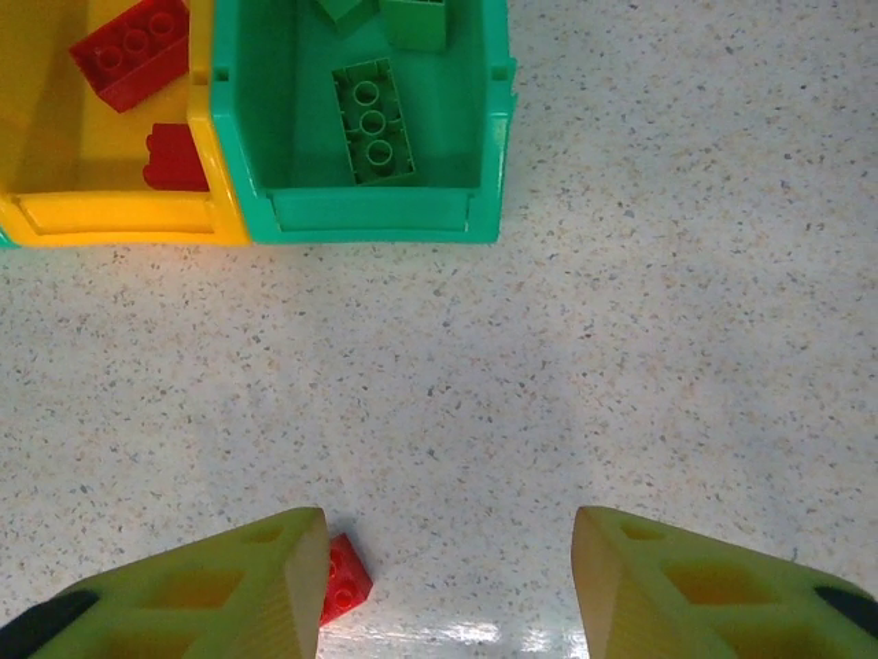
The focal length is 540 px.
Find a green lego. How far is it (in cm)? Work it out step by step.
Location: (379, 151)
Endpoints: (345, 132), (402, 118)
Size in the image = √((402 - 345)² + (132 - 118)²) = 59 px
Actual size ≈ 3.0 cm
Depth = focal length · actual size / size in the image = 540 · 3.0 / 59 = 27.5 cm
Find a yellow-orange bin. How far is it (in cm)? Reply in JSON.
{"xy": [74, 157], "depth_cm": 29.3}
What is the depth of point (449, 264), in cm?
28.9
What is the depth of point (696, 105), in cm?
29.0
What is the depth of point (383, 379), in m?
0.286
